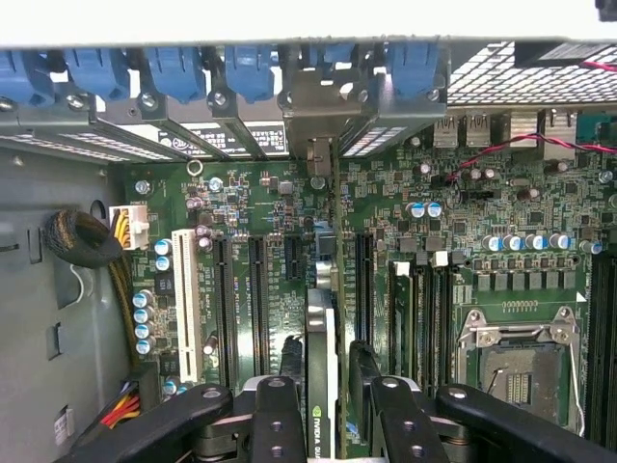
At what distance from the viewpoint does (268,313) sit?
0.224m

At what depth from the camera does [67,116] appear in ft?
0.351

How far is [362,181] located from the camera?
21.9 centimetres

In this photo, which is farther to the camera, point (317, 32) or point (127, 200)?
point (127, 200)

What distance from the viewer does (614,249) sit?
0.726 ft

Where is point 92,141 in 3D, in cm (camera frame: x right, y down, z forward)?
(-7.9, -3.5, 13.8)

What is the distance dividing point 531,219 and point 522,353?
82 mm

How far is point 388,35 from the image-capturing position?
2.68 inches

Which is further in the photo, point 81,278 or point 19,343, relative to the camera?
point 81,278

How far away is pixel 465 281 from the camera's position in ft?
0.740

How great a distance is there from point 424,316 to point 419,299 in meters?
0.011

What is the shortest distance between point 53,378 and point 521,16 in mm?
203

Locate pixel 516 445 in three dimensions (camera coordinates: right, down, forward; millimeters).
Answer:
(46, 46, 82)

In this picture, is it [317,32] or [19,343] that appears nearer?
[317,32]

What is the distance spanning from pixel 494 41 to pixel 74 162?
7.17 inches

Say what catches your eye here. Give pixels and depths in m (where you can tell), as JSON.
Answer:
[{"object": "gpu", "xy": [322, 318]}, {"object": "empty CPU socket", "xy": [515, 357], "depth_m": 0.229}, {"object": "green motherboard", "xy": [463, 192], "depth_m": 0.216}]

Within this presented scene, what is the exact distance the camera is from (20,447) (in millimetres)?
143

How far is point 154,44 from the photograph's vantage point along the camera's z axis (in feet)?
0.228
